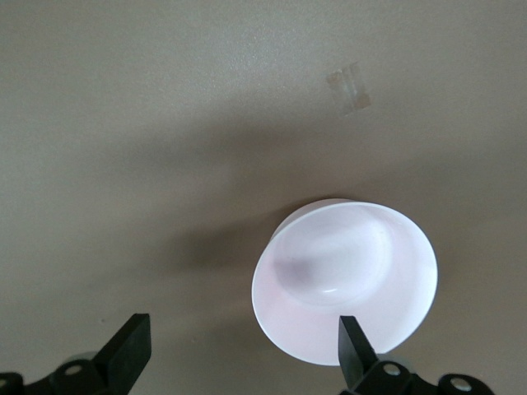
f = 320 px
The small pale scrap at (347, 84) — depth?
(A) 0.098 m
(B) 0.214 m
(B)
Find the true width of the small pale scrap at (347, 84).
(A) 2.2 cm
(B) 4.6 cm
(A)
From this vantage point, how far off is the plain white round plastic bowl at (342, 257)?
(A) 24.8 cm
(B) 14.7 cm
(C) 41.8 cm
(A)
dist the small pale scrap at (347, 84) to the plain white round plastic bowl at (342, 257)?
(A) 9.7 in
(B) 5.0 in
(B)
